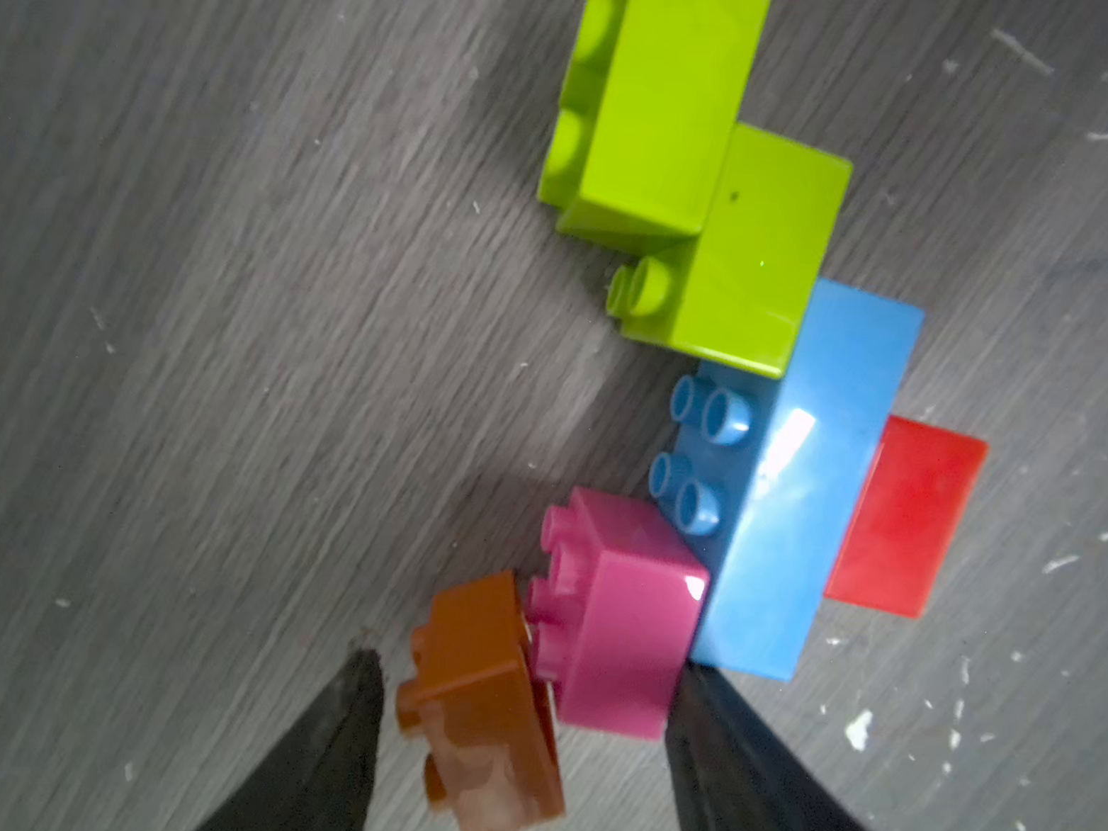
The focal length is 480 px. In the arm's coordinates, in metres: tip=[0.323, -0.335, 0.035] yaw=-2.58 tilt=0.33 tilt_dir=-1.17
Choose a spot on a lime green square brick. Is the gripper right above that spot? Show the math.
Lime green square brick: pixel (743, 302)
Spot straight below the gripper: (514, 681)
Gap right in the picture ≈ 0.034 m
Gap up in the picture ≈ 0.069 m
Picture right, in the arm's axes = (cos(yaw), sin(yaw)) = (cos(-2.58), sin(-2.58)) = (-0.846, -0.533)
Picture up, in the arm's axes = (-sin(yaw), cos(yaw)) = (0.533, -0.846)
Move = gap right · picture right + gap up · picture up = 0.034 · (-0.846, -0.533) + 0.069 · (0.533, -0.846) = (0.008, -0.076) m
New position = tip + move = (0.323, -0.335) + (0.008, -0.076) = (0.331, -0.411) m
Length of the move = √(0.008² + (-0.076)²) = 0.076 m
Lined up (within 0.02 m)? 0.076 ≥ 0.02, so no
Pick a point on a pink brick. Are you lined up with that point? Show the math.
Pink brick: pixel (615, 653)
Spot straight below the gripper: (514, 681)
Gap right in the picture ≈ 0.016 m
Gap up in the picture ≈ 0.017 m
Picture right, in the arm's axes = (cos(yaw), sin(yaw)) = (cos(-2.58), sin(-2.58)) = (-0.846, -0.533)
Picture up, in the arm's axes = (-sin(yaw), cos(yaw)) = (0.533, -0.846)
Move = gap right · picture right + gap up · picture up = 0.016 · (-0.846, -0.533) + 0.017 · (0.533, -0.846) = (-0.004, -0.023) m
New position = tip + move = (0.323, -0.335) + (-0.004, -0.023) = (0.319, -0.358) m
Length of the move = √((-0.004)² + (-0.023)²) = 0.023 m
Lined up (within 0.02 m)? 0.023 ≥ 0.02, so no
